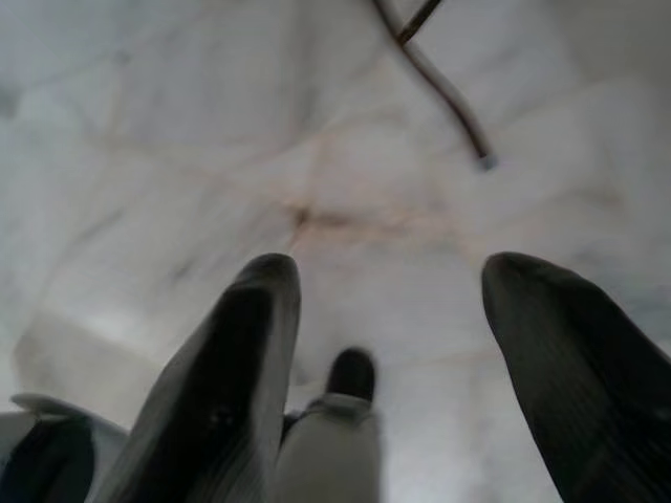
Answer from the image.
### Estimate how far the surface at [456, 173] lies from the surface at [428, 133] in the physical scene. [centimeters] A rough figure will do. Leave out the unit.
9

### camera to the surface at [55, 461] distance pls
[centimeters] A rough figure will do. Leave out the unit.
27

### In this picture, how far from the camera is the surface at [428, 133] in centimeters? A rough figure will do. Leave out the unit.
72

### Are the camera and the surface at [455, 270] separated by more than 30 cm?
yep

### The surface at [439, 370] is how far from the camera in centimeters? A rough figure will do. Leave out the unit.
64

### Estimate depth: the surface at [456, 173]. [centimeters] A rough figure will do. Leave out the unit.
70

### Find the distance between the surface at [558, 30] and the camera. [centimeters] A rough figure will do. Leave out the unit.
84

